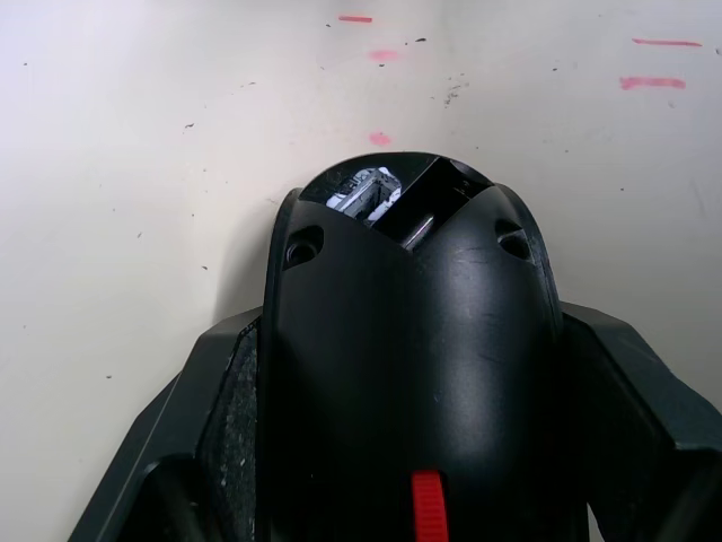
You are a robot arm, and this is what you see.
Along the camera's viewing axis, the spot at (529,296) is 8 centimeters out.
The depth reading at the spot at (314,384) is 7 centimeters.
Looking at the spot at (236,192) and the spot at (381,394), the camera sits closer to the spot at (381,394).
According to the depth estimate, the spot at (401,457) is 7 centimeters from the camera.
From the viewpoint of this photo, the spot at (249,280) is 11 centimeters away.
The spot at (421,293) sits 8 centimeters from the camera.
